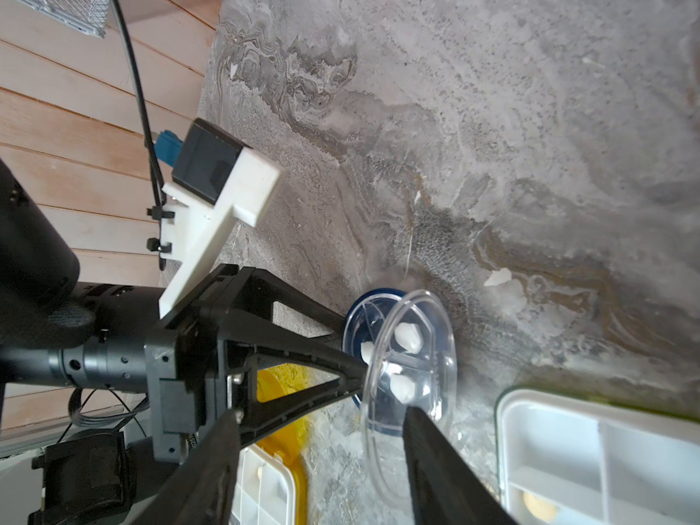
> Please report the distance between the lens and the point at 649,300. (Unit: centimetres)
12.0 centimetres
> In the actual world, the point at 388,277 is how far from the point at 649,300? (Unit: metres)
0.115 metres
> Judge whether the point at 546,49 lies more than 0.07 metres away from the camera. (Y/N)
Y
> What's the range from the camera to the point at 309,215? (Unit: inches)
9.8 inches
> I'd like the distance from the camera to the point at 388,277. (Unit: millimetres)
195 millimetres
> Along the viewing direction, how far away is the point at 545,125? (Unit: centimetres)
14.4 centimetres
